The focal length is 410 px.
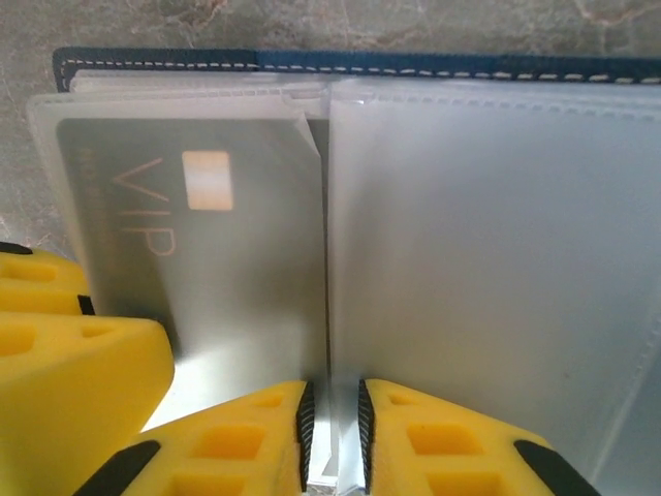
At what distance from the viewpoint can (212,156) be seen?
80mm

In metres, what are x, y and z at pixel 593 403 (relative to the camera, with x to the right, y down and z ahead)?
(0.048, 0.029, 0.074)

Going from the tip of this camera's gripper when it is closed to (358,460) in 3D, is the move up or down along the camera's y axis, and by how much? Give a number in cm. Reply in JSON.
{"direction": "down", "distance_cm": 1.8}

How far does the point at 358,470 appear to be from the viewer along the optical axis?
100 millimetres

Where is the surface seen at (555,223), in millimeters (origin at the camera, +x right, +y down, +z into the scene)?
(36, -3, 66)

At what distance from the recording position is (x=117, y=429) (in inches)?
2.86

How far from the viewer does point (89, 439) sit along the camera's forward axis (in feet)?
0.221

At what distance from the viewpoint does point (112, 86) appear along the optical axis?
0.093 m

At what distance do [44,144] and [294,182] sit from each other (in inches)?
2.46

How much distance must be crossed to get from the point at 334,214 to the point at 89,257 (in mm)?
62

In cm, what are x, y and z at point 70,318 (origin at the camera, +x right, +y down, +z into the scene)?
(-4.9, 1.4, 7.4)

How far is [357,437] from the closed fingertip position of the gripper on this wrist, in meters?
0.012

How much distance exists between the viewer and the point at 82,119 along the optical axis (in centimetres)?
8.8

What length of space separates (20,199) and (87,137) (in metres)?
0.066

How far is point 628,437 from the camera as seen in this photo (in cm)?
7.3

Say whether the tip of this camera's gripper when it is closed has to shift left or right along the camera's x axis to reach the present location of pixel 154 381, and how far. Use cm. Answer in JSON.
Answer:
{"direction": "left", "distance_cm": 3.7}

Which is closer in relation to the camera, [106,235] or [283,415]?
[283,415]

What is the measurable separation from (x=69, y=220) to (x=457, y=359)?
9.3 centimetres

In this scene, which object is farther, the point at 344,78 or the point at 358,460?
the point at 358,460

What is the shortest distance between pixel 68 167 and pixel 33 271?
0.085 feet

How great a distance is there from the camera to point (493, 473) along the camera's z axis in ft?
0.184

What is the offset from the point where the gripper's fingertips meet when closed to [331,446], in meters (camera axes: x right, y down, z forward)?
(-0.001, 0.015, 0.006)

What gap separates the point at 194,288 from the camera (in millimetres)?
90

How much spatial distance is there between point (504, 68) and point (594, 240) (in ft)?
0.102
